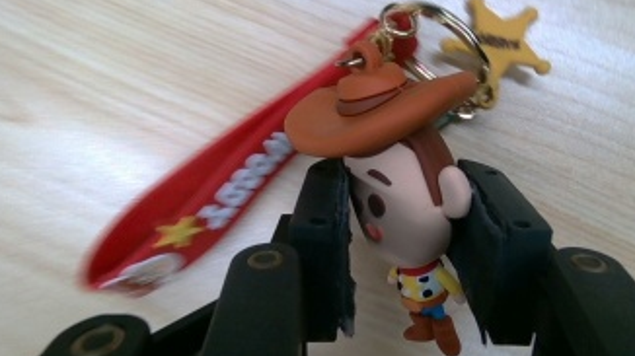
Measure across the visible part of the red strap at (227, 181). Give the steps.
True size ~ 2.0 cm
Edge pixels: (201, 152), (248, 204)
Apparent size = sqrt((248 - 201)**2 + (204 - 152)**2) = 70 px
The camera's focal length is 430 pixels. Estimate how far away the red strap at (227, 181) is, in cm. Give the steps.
Distance from the camera = focal length * true size / apparent size = 430 * 2.0 / 70 = 12.3 cm
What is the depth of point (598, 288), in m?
0.065
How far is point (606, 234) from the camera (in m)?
0.124
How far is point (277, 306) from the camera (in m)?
0.061
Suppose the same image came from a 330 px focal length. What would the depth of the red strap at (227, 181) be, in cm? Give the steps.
Distance from the camera = focal length * true size / apparent size = 330 * 2.0 / 70 = 9.4 cm
